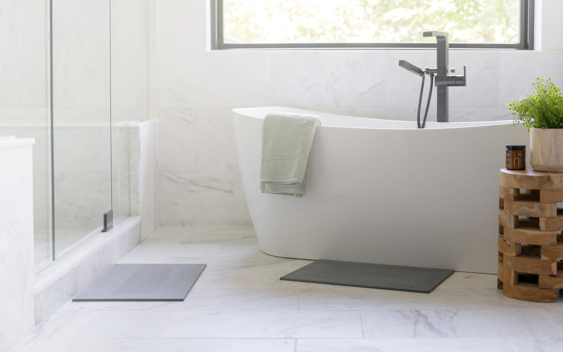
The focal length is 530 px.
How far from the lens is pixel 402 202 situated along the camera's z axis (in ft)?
7.01

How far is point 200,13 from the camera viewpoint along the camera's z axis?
3.14m

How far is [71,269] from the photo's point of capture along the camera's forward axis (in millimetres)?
1897

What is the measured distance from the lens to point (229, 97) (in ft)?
10.4

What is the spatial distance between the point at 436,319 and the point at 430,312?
0.07 metres

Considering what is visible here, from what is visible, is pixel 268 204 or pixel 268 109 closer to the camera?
pixel 268 204

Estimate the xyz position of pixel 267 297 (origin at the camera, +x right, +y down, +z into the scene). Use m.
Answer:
(-0.05, 0.44, 1.93)

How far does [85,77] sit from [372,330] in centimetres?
146

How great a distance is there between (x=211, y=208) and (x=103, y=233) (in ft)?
3.04

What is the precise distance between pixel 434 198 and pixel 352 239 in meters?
0.40

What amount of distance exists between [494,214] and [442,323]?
1.96 feet

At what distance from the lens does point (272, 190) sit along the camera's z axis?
226 centimetres

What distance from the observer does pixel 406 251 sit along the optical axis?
7.36 feet

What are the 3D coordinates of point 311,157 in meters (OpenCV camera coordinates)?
(0.12, -0.08, 2.22)

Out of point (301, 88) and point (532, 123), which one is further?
point (301, 88)

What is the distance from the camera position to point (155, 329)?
1.64m

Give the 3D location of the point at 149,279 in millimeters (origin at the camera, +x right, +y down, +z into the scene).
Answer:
(-527, 415, 2133)

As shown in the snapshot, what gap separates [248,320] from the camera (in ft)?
5.58

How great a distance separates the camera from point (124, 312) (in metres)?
1.79

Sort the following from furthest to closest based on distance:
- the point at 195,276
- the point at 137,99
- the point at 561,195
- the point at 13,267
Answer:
1. the point at 137,99
2. the point at 195,276
3. the point at 561,195
4. the point at 13,267

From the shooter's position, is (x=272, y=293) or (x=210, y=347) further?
(x=272, y=293)

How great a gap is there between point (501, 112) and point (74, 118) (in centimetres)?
234

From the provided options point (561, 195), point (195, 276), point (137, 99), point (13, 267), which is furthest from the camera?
point (137, 99)
